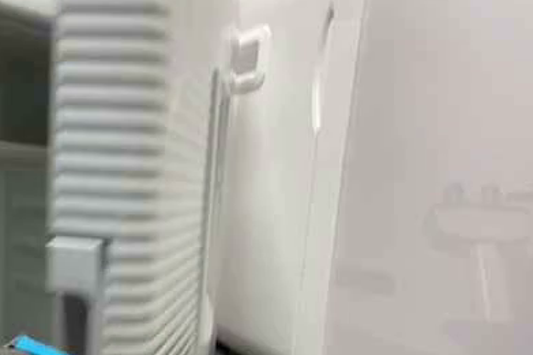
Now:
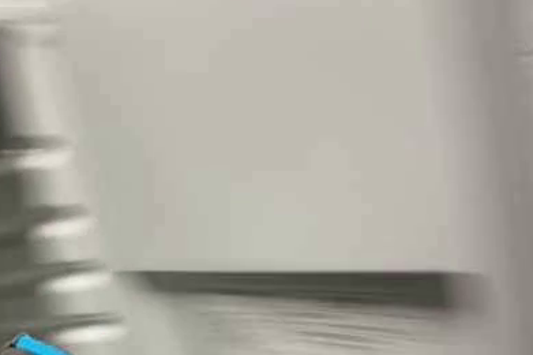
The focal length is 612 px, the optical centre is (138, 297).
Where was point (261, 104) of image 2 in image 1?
[385, 207]
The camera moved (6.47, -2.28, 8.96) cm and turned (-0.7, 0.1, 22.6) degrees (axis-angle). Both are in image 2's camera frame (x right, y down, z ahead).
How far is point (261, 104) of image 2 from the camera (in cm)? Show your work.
Same point in image 1: (385, 207)
Lens distortion: small
Without the rotation = (385, 207) rotated by (0.7, -0.1, -22.6) degrees = (329, 112)
Shift in x = 329 - 261 = 68 px
Pixels from centre = 329 - 138 = 191 px
Depth = (focal length * move right - pixels from centre * move ahead) / shift = (612 * 6.47 - 191 * 8.96) / 68 = (3959.64 - 1711.36) / 68 = 2248.28 / 68 = 33.1 cm
